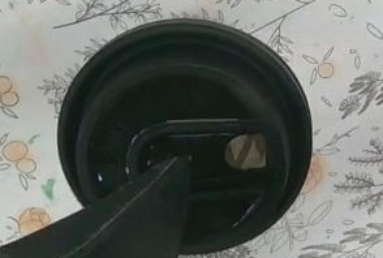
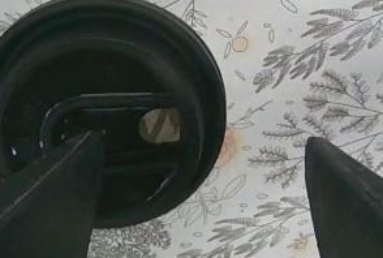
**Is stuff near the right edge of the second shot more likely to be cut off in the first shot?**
Yes.

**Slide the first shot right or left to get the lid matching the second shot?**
Left.

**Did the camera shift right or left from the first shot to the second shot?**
Right.

